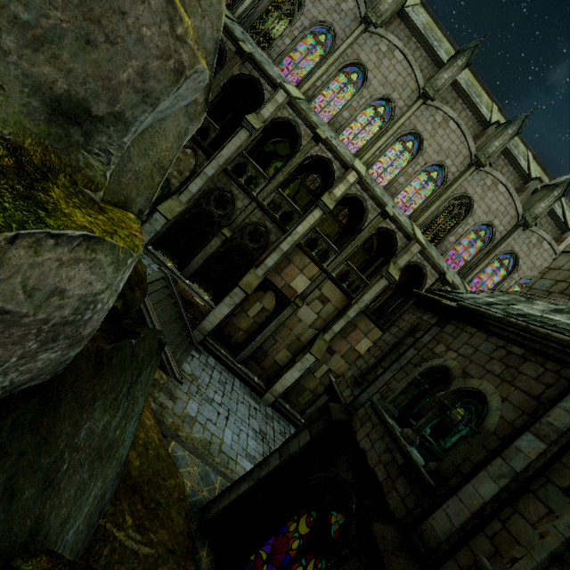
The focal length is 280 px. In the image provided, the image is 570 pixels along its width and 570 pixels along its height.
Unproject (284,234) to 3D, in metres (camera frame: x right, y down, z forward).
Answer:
(-0.03, -3.08, 17.45)

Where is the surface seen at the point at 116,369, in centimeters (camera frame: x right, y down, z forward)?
(-198, 99, 335)

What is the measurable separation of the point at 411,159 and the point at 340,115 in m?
6.02

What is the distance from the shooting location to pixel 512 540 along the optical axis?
12.5 feet

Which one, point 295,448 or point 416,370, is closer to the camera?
point 416,370

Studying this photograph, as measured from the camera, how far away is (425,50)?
2233 centimetres

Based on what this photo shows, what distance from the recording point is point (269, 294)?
59.1ft

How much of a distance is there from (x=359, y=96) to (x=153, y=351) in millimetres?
21496

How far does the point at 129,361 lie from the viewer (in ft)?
12.5

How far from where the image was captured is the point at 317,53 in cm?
3034

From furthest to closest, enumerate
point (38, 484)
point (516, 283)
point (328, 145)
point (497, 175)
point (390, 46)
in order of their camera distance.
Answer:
point (516, 283) → point (497, 175) → point (390, 46) → point (328, 145) → point (38, 484)

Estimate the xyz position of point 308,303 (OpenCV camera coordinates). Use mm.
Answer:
(1515, 1172, 18297)

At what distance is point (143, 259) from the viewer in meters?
15.3

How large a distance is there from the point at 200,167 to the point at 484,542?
1797 centimetres

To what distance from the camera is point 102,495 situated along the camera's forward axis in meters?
4.63

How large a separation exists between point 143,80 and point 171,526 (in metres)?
9.36

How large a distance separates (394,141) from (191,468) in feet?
73.0

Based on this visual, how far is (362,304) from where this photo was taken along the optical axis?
59.3 ft

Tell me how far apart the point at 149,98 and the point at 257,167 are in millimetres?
15674

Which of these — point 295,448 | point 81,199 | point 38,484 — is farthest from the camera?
point 295,448

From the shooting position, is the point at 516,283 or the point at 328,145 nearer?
the point at 328,145

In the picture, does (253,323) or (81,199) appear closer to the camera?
(81,199)

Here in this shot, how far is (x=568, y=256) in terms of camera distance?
325 inches
